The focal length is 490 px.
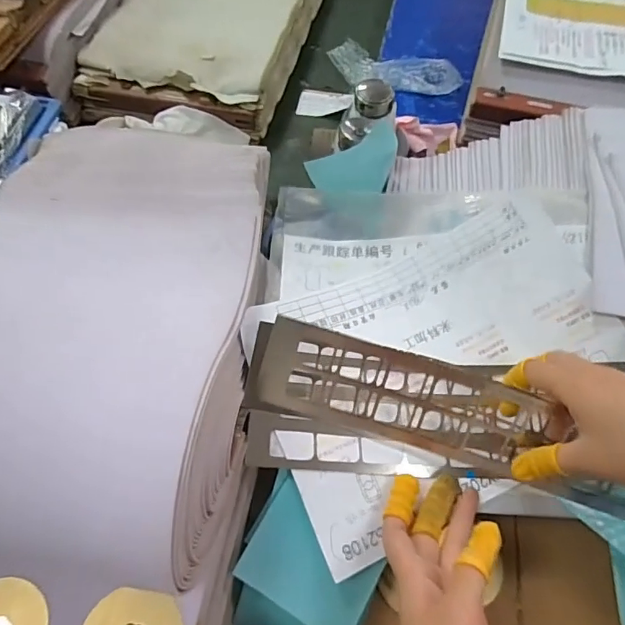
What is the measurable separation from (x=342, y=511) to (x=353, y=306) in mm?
170

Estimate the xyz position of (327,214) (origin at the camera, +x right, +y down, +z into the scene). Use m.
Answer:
(0.015, -0.099, 0.487)

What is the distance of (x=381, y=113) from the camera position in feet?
1.67

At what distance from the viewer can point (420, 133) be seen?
59.7cm

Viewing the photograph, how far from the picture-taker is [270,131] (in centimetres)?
64.9

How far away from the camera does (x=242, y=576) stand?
336 mm

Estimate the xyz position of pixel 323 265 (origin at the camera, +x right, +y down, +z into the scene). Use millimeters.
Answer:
(11, -45, 459)

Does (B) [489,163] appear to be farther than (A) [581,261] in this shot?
Yes

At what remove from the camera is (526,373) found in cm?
34.6

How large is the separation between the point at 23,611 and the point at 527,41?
0.71 metres

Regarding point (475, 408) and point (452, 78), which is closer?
point (475, 408)

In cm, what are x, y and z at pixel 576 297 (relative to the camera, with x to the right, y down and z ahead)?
(22.1, -1.3, 40.7)

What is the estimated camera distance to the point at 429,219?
470mm

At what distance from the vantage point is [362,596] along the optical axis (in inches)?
13.67

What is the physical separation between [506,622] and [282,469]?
0.22 meters

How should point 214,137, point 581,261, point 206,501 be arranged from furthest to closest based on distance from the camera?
point 214,137
point 581,261
point 206,501

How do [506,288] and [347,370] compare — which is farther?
[506,288]

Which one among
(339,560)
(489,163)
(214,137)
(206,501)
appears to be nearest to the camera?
(206,501)

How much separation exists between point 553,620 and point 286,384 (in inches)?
10.91

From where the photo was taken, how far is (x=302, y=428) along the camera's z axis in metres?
0.37

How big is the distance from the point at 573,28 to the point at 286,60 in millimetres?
365

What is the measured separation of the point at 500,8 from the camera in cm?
61.7

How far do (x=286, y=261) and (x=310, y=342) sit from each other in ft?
0.36
